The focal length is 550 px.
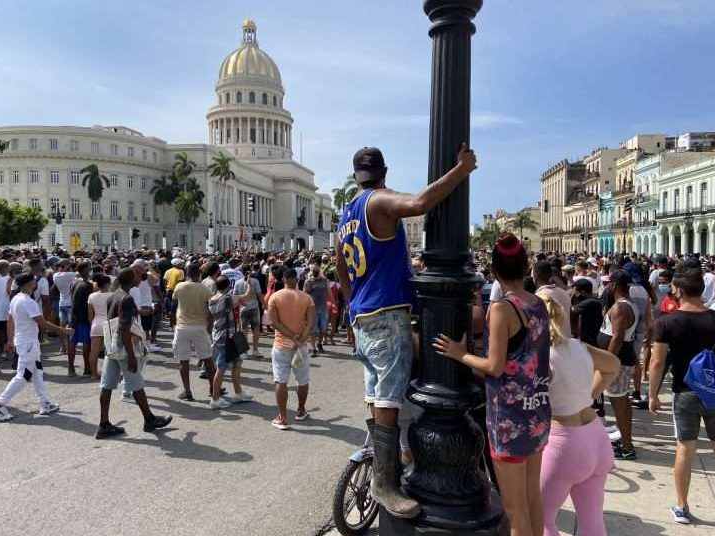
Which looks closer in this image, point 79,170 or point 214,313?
point 214,313

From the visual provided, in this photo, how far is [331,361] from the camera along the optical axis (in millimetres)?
10989

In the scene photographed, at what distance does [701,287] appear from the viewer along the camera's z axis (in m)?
4.14

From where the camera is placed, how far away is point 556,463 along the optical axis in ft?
9.92

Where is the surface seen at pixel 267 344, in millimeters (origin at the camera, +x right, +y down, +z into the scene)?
(-2118, 1800, 13002)

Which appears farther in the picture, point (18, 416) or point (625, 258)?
point (625, 258)

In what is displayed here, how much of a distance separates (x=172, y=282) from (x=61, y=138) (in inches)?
2893

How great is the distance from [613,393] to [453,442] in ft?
11.3

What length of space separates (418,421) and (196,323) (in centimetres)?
554

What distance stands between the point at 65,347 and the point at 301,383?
6.69 meters

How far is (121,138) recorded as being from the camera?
76542mm

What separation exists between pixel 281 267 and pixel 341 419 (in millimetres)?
3701

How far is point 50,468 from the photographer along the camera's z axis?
5.35m

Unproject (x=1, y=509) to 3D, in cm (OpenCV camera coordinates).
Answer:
(-289, 196, 447)

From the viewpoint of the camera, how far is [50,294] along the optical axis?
12.3 m

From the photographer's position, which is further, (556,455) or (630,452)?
(630,452)

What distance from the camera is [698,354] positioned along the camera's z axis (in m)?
4.00

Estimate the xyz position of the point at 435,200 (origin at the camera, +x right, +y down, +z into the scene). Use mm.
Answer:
(393, -340, 2792)

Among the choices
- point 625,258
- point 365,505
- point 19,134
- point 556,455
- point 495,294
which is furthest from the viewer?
point 19,134

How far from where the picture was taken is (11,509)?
4458 mm

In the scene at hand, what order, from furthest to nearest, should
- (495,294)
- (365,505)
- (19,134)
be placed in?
(19,134)
(495,294)
(365,505)

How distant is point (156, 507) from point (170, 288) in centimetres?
877

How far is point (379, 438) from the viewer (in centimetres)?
308
